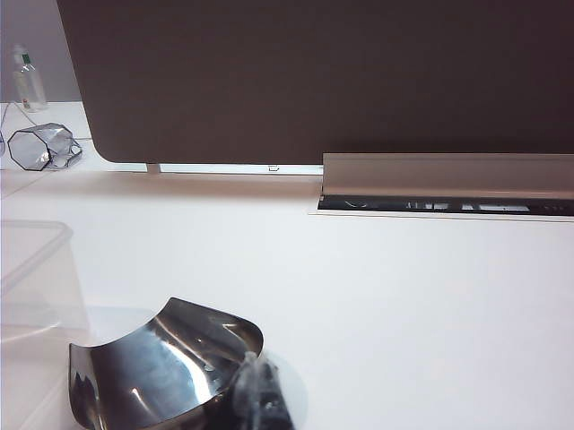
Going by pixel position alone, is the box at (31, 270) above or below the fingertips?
above

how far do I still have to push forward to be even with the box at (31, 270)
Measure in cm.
about 17 cm

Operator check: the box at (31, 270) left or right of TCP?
left

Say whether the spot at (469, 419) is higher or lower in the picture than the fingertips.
lower

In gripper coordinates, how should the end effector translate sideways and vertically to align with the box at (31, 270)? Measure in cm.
left by 19 cm / down by 11 cm

